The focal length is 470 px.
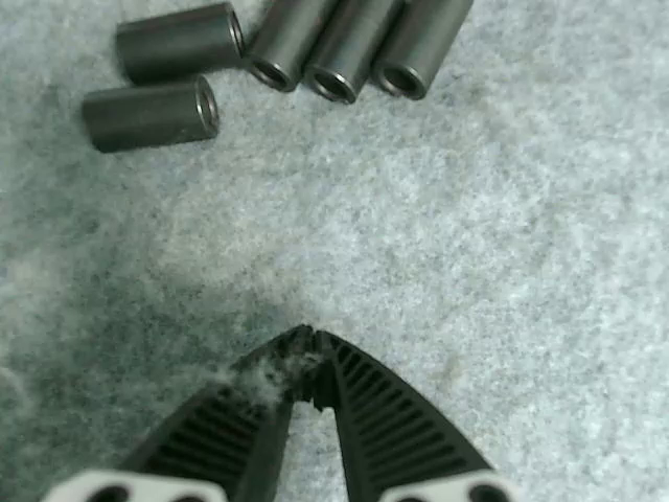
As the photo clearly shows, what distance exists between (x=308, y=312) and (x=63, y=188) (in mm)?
80

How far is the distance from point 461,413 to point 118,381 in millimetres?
92

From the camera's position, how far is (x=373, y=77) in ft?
0.456

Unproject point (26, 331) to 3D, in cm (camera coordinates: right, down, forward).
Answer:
(-8.8, 2.2, 13.0)

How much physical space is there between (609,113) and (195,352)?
0.135 meters

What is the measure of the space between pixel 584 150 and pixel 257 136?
9.4 centimetres

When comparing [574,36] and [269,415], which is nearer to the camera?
[269,415]

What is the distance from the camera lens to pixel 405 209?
133 mm

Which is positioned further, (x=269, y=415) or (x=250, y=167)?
(x=250, y=167)

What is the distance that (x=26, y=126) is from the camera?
0.461ft

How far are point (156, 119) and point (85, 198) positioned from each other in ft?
0.108

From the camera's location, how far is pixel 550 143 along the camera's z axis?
13.5cm

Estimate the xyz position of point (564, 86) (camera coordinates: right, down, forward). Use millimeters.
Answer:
(64, -48, 138)

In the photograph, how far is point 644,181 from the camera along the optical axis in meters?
0.133

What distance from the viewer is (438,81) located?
0.459 ft

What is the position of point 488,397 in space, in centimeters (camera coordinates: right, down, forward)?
(3.8, 3.9, 12.5)

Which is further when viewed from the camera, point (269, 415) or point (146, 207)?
point (146, 207)

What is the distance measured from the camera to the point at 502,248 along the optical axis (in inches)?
5.14

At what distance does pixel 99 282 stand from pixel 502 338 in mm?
112

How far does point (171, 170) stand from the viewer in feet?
0.449

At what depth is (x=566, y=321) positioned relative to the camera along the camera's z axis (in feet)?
0.418
